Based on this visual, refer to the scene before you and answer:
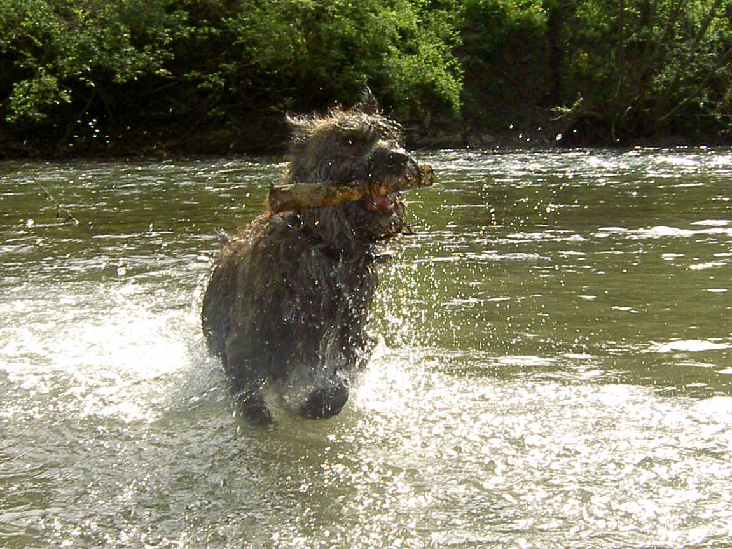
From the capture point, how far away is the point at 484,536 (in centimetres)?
336

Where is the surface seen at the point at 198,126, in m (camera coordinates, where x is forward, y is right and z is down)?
(22.43, -4.27, -3.78)

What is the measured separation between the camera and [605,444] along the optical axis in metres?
4.17

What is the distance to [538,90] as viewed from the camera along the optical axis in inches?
1017

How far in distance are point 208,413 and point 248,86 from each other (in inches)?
774

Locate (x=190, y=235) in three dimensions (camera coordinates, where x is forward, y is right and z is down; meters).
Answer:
(10.32, -2.06, -0.46)

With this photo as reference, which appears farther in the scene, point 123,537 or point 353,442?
point 353,442

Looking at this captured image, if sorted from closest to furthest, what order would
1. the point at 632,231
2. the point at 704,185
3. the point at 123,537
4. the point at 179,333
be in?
the point at 123,537 < the point at 179,333 < the point at 632,231 < the point at 704,185

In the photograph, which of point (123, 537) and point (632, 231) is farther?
point (632, 231)

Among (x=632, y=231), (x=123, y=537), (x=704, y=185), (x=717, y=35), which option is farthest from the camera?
(x=717, y=35)

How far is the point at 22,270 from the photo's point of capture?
27.9 feet

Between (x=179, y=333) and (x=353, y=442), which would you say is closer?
(x=353, y=442)

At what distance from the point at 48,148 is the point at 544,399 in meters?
18.8

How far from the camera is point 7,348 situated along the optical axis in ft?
19.8

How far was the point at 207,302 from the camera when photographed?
5517 mm

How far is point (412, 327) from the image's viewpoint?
6.51m

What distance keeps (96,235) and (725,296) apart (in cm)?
698

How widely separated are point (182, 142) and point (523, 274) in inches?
602

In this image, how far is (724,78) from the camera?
23584 mm

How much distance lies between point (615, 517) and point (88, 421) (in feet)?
9.07

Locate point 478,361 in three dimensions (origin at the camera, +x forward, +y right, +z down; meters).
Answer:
(5.60, 0.72, 0.55)

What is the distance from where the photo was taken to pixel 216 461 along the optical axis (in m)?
4.15

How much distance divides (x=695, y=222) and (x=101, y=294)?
6.72 m
